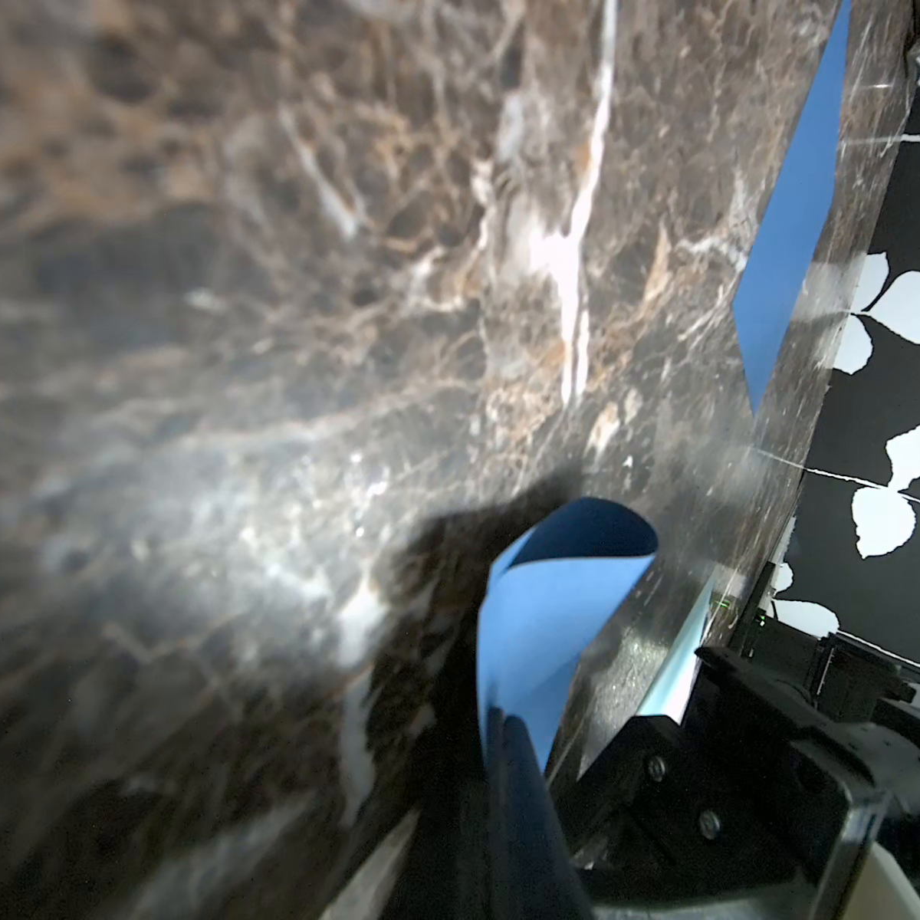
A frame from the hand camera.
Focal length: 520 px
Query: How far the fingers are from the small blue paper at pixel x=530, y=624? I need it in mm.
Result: 20
